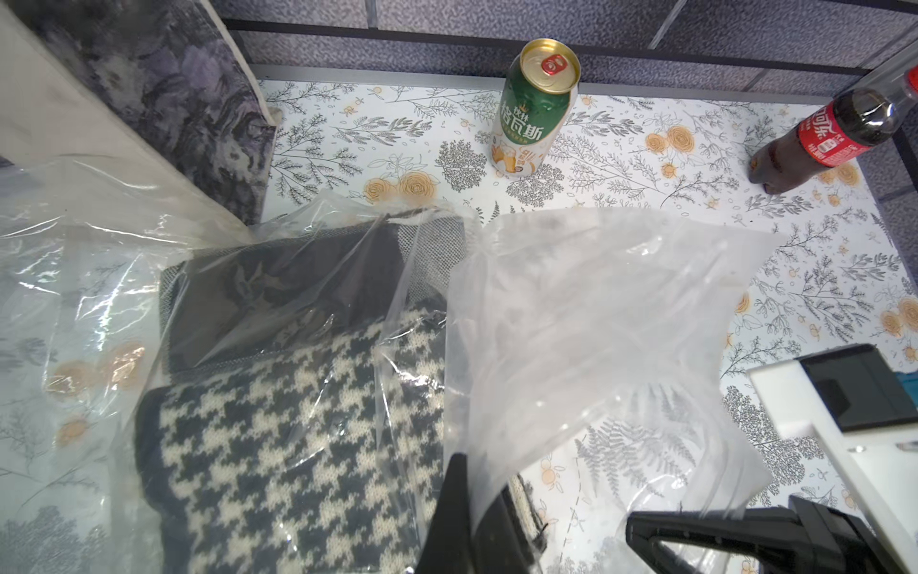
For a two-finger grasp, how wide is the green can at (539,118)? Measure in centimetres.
6 cm

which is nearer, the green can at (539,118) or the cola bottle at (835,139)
the green can

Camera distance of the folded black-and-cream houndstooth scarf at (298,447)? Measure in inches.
8 in

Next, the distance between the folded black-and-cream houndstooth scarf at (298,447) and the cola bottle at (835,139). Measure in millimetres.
569 mm

